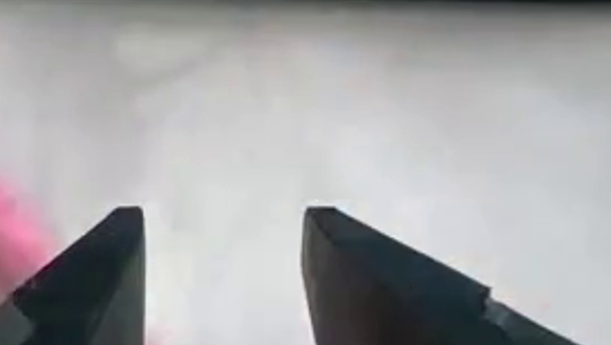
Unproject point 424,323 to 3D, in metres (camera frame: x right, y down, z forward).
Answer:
(0.011, 0.015, 0.075)

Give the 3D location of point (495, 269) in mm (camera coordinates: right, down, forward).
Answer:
(49, 25, 207)

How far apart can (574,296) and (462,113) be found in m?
0.067

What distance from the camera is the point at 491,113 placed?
25.0 cm

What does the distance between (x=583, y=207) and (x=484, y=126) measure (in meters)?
0.037

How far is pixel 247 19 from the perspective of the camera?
0.821 feet

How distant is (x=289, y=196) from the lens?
0.204 m

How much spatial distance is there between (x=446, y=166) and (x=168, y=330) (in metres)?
0.102

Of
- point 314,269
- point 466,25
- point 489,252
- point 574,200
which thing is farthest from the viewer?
point 466,25

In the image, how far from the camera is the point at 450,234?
21.1cm

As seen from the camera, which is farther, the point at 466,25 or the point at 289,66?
the point at 466,25

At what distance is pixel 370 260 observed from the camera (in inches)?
3.51

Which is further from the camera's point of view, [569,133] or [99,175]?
[569,133]

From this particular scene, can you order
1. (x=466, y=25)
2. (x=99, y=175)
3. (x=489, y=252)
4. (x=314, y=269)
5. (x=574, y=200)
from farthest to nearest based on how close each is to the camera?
(x=466, y=25), (x=574, y=200), (x=489, y=252), (x=99, y=175), (x=314, y=269)

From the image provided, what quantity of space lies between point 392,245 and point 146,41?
157mm

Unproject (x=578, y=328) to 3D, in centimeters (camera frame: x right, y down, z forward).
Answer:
(6.7, 3.9, 20.2)

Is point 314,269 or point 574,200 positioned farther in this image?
point 574,200

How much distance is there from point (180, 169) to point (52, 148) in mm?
36

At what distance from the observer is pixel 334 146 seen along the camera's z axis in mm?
221

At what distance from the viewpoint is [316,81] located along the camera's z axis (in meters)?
0.238

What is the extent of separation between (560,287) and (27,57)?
16.4 centimetres

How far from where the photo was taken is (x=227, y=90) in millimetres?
224

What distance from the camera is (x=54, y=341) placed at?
0.064 meters
